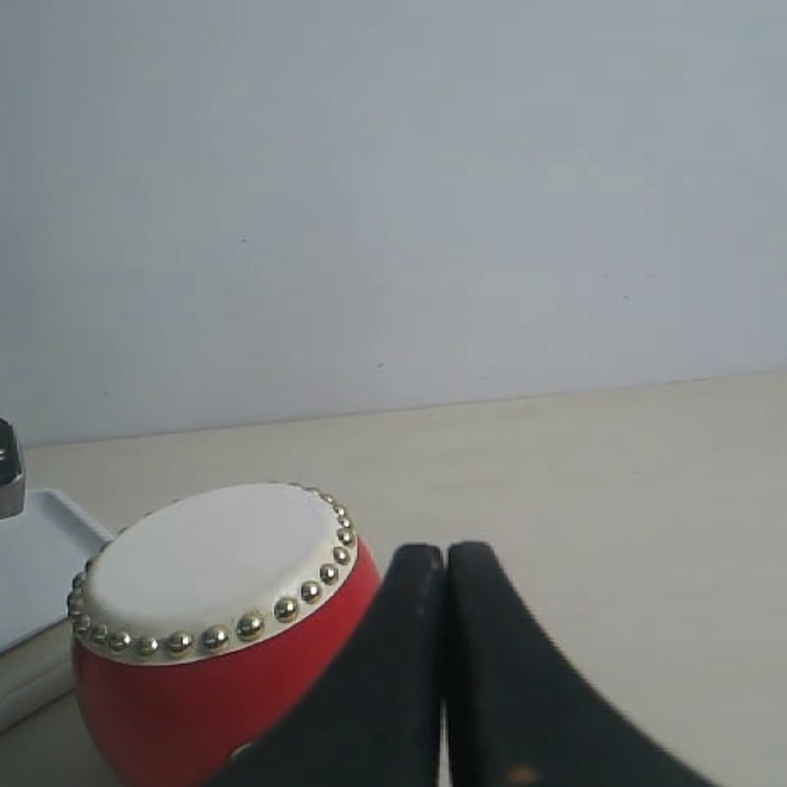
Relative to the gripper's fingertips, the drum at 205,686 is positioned 3.4 in left, 5.7 in down and 6.0 in forward.
